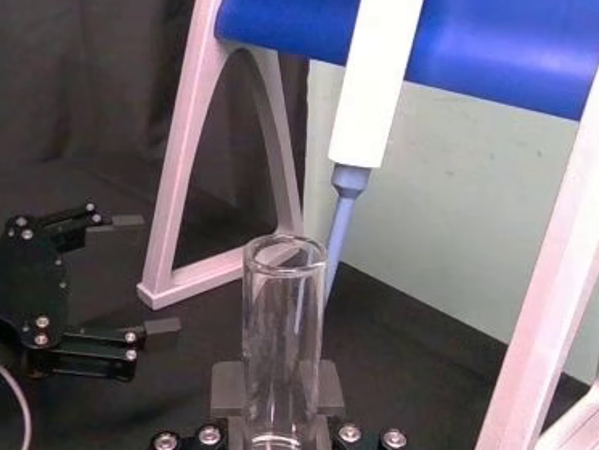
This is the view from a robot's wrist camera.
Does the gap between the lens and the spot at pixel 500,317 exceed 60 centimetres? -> yes
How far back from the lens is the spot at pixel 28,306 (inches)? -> 12 inches
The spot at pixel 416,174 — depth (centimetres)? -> 85 centimetres
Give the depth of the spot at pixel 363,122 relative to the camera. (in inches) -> 13 inches
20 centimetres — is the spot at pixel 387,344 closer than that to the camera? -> no
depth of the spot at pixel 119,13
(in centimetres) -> 71 centimetres
